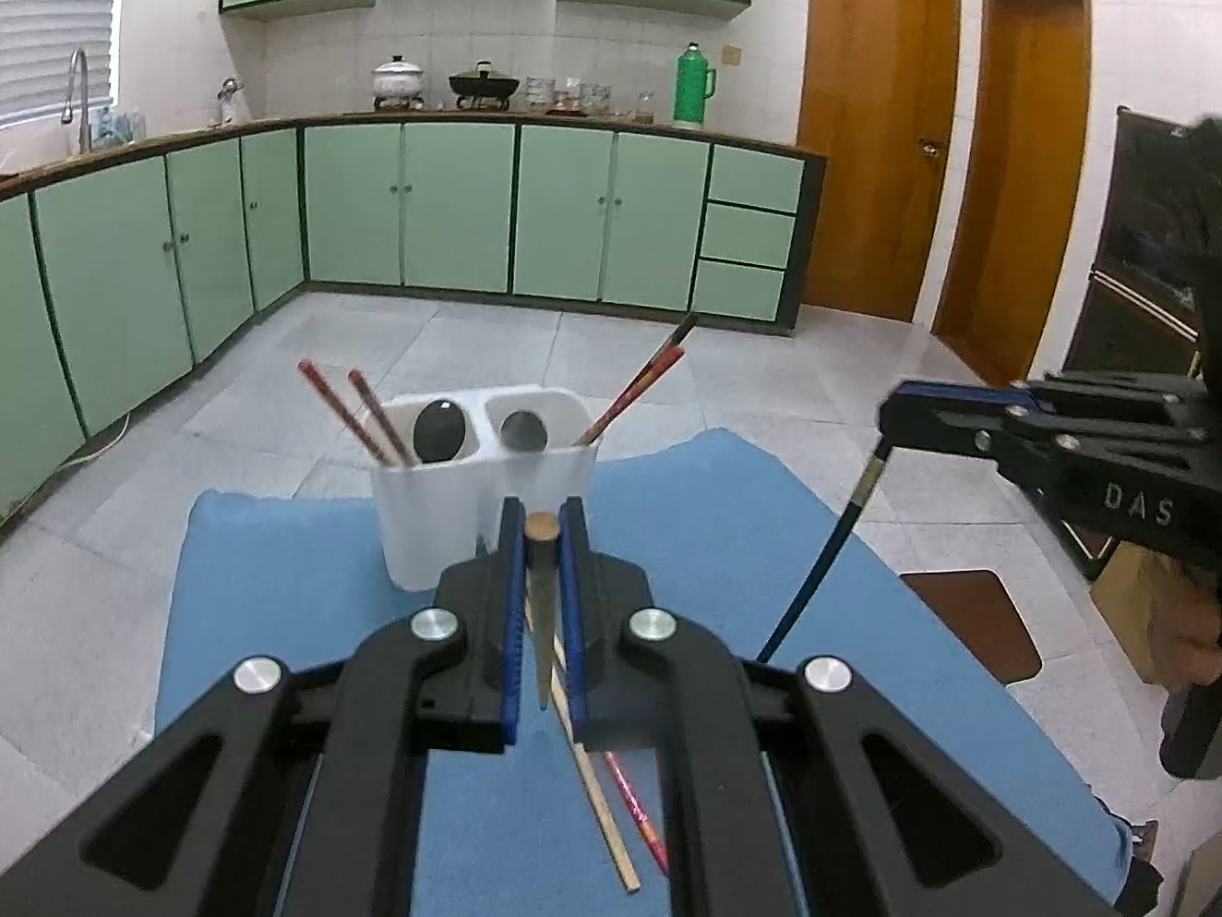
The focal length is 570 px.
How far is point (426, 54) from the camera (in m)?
2.355
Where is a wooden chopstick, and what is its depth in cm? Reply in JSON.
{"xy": [406, 455], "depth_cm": 30.8}
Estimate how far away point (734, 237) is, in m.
2.058
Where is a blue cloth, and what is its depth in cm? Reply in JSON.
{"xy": [719, 484], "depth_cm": 52.3}
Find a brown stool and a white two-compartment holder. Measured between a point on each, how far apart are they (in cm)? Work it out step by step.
Brown stool: at (970, 601), depth ≈ 66.0 cm
White two-compartment holder: at (437, 509), depth ≈ 33.9 cm
Gap in the image plane ≈ 80.6 cm
Depth gap = 66.0 - 33.9 = 32.1 cm
Total distance = sqrt(gap in the image plane^2 + depth gap^2) = sqrt(80.6^2 + 32.1^2) = 86.8 cm
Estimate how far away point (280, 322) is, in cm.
206.7
